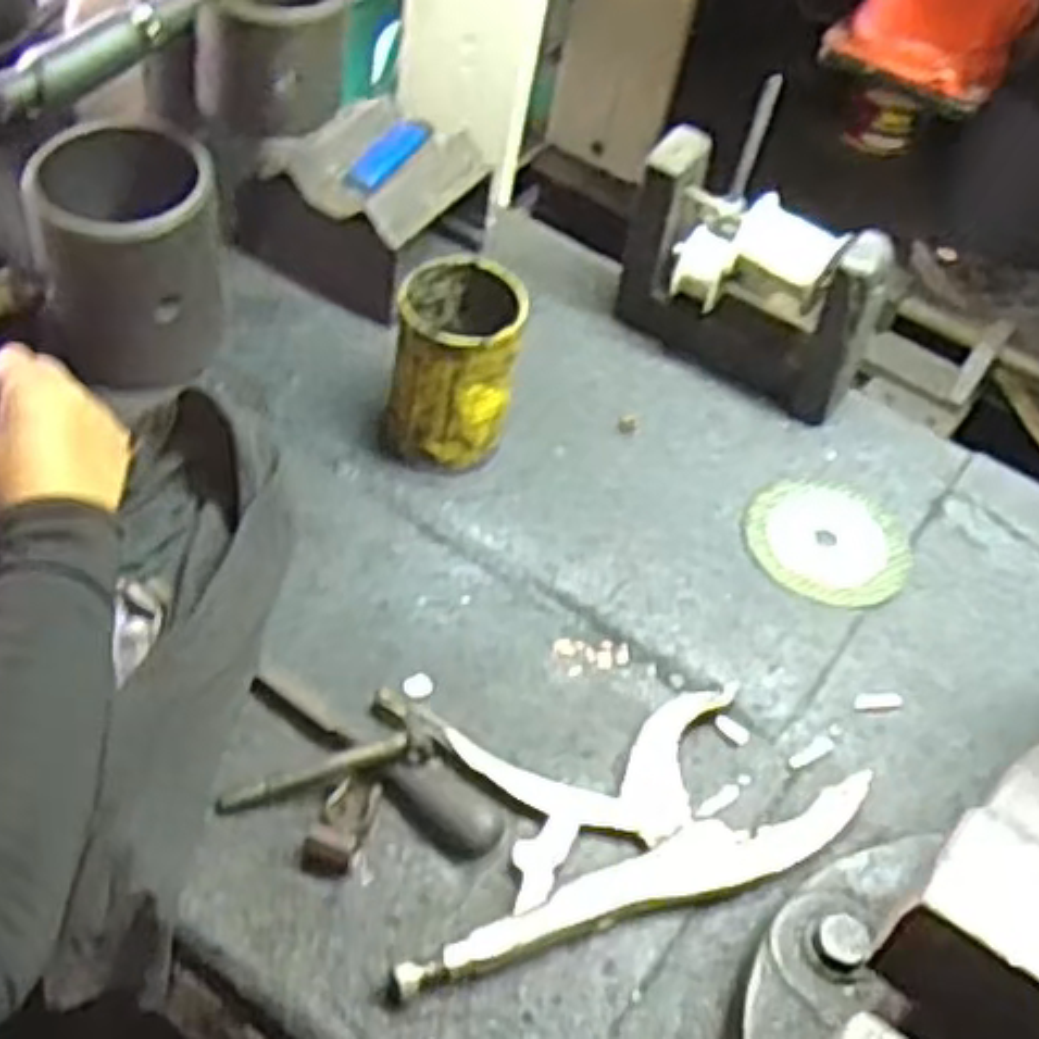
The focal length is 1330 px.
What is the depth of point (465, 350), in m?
0.79
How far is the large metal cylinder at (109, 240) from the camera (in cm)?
84.9
